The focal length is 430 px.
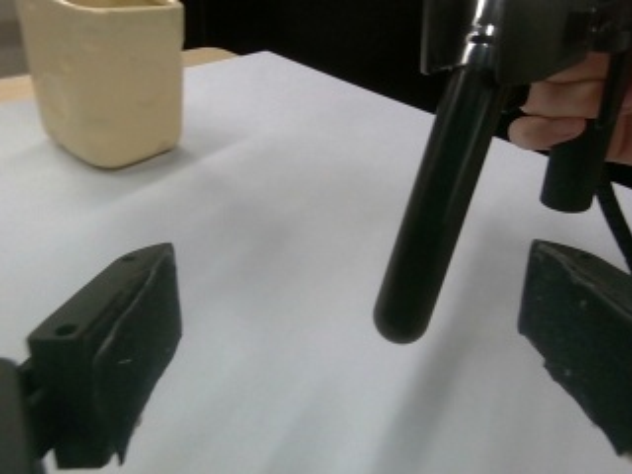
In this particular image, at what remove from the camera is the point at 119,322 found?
0.069 metres

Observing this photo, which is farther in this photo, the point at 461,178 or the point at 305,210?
the point at 305,210

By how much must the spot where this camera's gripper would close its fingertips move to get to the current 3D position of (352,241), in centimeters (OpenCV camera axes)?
(1.7, -0.4, 18.4)

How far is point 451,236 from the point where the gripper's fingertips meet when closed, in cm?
3.1

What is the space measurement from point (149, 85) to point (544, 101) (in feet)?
0.787

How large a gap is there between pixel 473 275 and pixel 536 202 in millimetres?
156

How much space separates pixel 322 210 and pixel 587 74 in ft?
0.615

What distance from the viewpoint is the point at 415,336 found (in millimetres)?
126

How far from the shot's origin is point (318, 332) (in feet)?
0.749

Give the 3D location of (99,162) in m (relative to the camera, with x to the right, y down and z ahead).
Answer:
(-0.153, -0.052, 0.299)

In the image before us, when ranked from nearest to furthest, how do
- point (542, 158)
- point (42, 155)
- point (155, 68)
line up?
point (155, 68) → point (42, 155) → point (542, 158)

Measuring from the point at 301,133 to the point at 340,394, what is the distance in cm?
28.2

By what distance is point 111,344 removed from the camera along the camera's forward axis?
67mm

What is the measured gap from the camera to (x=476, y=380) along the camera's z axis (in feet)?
0.735

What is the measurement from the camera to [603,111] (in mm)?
149

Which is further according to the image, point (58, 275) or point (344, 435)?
point (58, 275)

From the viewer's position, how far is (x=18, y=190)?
10.68 inches

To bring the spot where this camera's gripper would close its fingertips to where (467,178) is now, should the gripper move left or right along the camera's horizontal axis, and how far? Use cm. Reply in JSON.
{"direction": "right", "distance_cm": 3.2}

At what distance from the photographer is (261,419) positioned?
0.184 meters

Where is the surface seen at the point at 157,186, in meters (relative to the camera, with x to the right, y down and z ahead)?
(-0.114, -0.036, 0.303)

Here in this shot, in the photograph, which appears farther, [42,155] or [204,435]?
[42,155]

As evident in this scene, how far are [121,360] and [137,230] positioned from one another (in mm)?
211

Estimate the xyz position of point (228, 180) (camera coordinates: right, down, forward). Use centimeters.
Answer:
(-6.8, -4.3, 32.8)

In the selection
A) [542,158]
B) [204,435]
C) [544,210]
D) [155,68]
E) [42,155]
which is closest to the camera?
[204,435]

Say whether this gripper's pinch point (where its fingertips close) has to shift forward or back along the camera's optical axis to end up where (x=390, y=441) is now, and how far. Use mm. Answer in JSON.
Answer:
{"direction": "forward", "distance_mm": 75}

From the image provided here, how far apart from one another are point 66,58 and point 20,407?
0.877ft

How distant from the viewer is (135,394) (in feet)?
0.242
